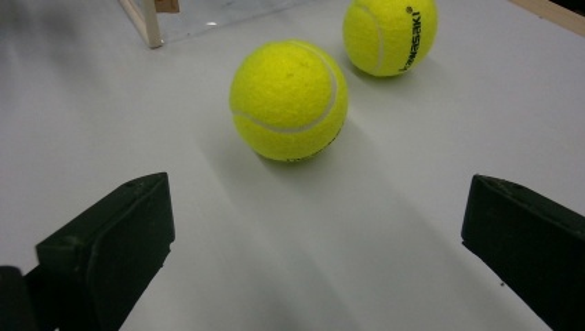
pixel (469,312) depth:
5.6 inches
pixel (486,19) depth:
11.6 inches
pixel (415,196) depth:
6.9 inches
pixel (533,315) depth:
5.6 inches
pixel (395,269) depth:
6.0 inches
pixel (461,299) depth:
5.7 inches
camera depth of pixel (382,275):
5.9 inches
